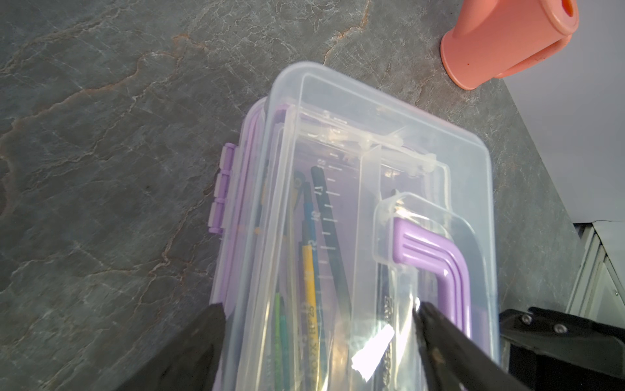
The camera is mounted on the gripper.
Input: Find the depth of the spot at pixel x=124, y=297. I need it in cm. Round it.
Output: ~16 centimeters.
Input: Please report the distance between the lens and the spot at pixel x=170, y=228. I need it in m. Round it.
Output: ~0.17 meters.
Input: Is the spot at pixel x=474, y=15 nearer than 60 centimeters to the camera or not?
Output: Yes.
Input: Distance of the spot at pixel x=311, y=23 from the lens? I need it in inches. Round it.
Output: ~10 inches.
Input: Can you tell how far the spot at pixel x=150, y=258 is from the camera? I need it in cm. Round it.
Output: ~16 centimeters.
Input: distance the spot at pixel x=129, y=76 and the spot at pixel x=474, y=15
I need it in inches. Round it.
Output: ~15 inches.
